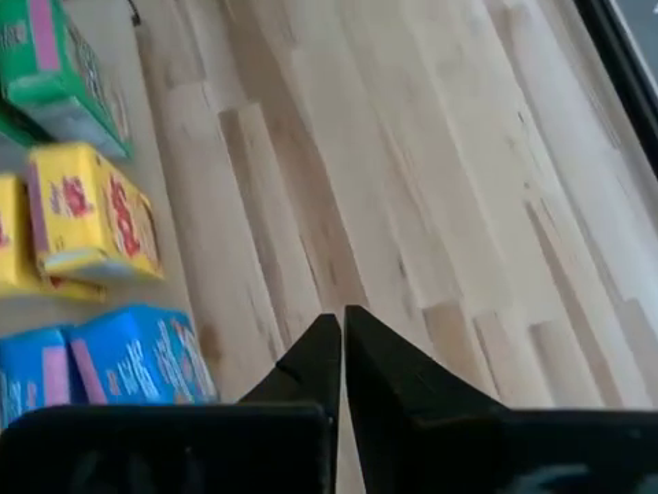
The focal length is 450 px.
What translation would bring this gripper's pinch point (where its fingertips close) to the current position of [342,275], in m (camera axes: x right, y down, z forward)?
(0.008, 0.008, 0.320)

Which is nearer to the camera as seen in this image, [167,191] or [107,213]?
[107,213]

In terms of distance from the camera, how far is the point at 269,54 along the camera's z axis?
468mm

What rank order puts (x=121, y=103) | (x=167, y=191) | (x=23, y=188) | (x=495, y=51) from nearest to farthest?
1. (x=23, y=188)
2. (x=121, y=103)
3. (x=167, y=191)
4. (x=495, y=51)

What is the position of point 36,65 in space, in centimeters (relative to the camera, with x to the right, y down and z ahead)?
(-18.2, -11.3, 26.5)

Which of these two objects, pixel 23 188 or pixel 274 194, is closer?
pixel 23 188

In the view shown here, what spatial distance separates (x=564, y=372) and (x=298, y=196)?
0.30m

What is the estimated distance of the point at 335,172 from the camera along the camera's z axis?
44.8 cm

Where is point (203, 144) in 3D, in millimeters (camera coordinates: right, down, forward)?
(-127, -103, 444)

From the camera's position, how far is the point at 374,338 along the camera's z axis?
0.09m

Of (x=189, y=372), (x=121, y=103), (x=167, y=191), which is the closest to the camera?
(x=189, y=372)

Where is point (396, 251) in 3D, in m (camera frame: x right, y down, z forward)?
(0.065, 0.005, 0.437)

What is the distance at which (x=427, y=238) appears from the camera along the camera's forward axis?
44.2cm

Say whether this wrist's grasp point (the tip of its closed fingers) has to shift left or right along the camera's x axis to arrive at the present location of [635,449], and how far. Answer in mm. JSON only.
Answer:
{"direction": "right", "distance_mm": 21}

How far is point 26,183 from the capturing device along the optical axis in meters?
0.27

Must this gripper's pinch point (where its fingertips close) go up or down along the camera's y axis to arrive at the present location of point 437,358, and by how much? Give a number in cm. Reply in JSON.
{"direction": "down", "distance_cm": 8.5}

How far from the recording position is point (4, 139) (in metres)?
0.30

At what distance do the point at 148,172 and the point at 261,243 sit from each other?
122 millimetres

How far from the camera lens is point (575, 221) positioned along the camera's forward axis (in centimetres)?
45.5

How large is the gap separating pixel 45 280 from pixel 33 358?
0.191 feet

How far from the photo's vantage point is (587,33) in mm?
496

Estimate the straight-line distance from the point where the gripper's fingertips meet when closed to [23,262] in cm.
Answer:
23.4

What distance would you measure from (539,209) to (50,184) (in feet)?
1.39

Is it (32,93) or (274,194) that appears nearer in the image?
(32,93)

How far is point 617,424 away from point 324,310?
38.8 centimetres

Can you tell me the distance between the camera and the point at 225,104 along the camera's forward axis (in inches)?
17.87

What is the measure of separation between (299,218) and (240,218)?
0.189ft
